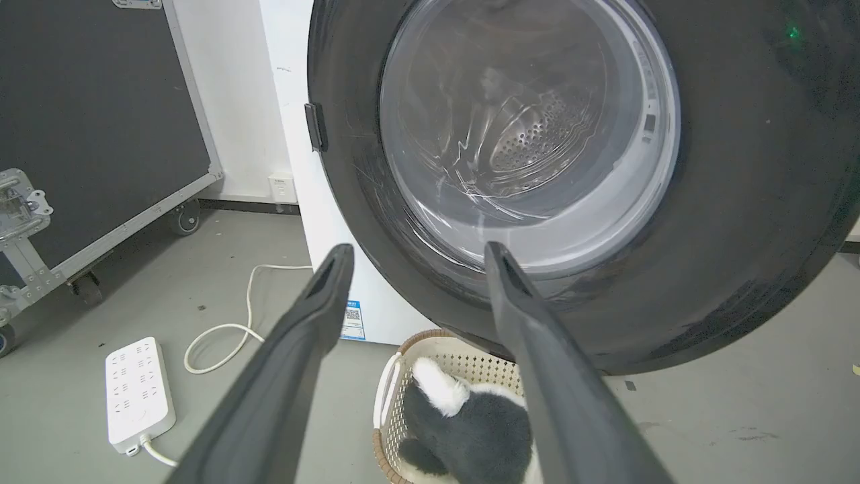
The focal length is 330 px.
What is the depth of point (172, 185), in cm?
98.6
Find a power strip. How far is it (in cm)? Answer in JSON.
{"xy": [142, 417], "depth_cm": 54.8}
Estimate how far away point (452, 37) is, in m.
0.400
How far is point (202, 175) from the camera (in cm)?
110.1
